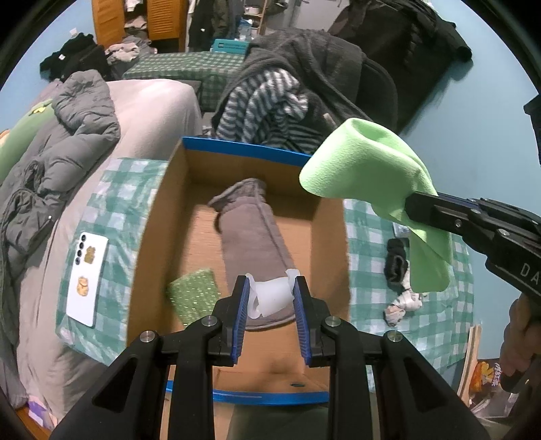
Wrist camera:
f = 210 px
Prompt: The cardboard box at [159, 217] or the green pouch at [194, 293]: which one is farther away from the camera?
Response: green pouch

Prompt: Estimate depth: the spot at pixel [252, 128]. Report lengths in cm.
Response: 44.1

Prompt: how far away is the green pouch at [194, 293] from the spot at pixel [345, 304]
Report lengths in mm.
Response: 196

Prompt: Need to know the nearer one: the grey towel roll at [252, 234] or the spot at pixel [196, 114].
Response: grey towel roll at [252, 234]

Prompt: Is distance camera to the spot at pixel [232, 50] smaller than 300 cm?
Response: Yep.

